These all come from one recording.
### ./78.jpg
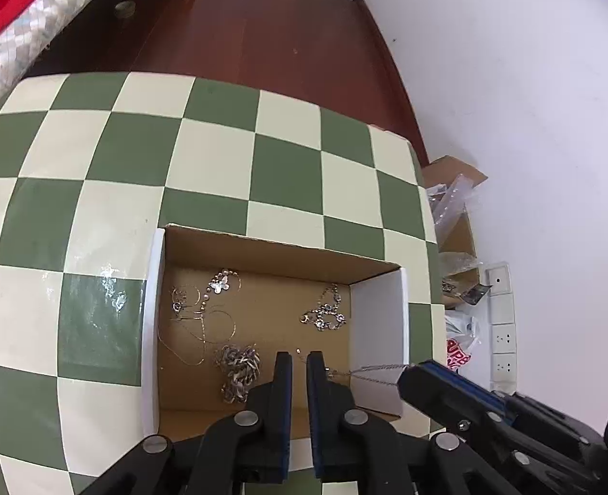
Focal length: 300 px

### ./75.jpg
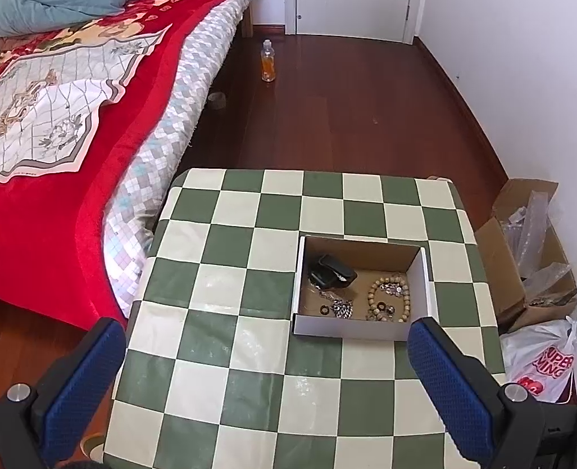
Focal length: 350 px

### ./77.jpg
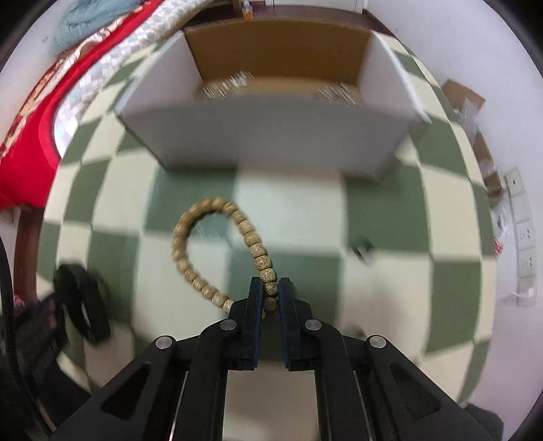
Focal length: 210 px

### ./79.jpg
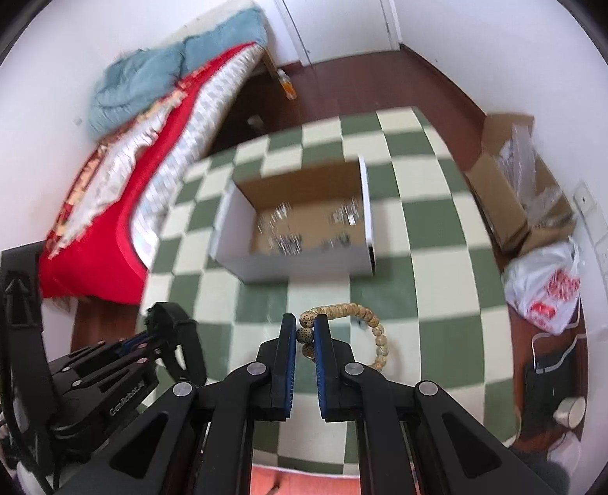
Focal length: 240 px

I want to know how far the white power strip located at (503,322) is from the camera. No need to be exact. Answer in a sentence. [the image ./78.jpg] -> It's 717 millimetres away.
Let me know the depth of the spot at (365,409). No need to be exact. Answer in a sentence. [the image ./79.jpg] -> Its depth is about 53 millimetres.
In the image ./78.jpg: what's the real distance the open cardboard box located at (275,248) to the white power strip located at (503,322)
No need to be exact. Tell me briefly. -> Around 839 millimetres, point to point.
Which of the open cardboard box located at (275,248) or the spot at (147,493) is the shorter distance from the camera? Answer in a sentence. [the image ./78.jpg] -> The spot at (147,493) is closer.
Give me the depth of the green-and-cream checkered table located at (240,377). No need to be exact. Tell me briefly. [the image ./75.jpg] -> Estimated at 430 millimetres.
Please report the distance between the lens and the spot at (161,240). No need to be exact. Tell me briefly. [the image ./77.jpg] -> Looks like 140 millimetres.
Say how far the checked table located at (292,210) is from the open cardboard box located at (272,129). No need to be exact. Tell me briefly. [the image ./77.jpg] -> Best guess: 56 millimetres.
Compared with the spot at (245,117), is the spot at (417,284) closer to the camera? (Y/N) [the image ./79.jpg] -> Y
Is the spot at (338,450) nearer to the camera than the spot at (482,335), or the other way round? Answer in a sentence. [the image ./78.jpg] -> The spot at (338,450) is closest.
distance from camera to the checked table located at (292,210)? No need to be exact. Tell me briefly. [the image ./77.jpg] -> 139 millimetres or so.
